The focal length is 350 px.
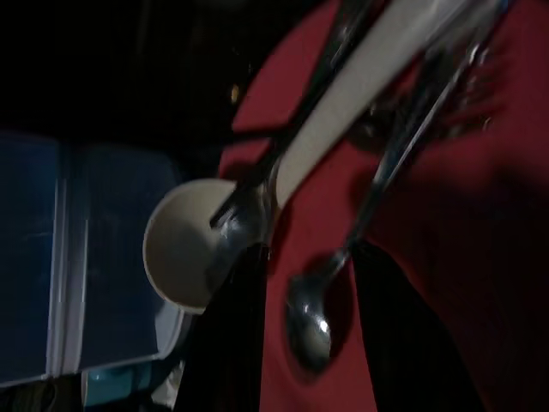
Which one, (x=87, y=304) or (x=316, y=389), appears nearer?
(x=316, y=389)

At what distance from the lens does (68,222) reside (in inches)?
10.57

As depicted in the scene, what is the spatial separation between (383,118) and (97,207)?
0.787 ft

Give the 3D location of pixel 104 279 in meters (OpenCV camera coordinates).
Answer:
(-0.141, 0.060, 0.283)

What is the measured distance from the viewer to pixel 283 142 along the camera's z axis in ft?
0.538

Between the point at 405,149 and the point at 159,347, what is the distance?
0.974ft

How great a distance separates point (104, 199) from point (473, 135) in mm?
269

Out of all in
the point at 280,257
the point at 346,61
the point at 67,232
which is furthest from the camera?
the point at 67,232

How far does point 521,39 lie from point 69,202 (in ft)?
0.954

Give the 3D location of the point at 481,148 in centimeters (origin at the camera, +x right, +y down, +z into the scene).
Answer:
(6.2, -1.7, 10.7)

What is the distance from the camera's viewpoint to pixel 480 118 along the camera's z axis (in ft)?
0.348

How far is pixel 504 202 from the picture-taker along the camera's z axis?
0.340ft

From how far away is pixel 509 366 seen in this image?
98mm

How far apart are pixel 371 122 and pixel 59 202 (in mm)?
244

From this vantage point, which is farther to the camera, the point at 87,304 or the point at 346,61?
the point at 87,304

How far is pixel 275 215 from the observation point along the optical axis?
0.576ft

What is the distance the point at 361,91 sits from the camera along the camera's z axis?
125 mm

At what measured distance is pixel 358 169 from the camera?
0.144 metres

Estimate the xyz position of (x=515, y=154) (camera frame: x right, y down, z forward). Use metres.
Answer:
(0.069, -0.014, 0.101)

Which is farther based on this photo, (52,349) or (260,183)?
(52,349)

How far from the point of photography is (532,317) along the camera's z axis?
95 mm

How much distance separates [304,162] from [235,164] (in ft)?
0.203

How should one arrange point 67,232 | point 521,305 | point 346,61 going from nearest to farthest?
point 521,305
point 346,61
point 67,232
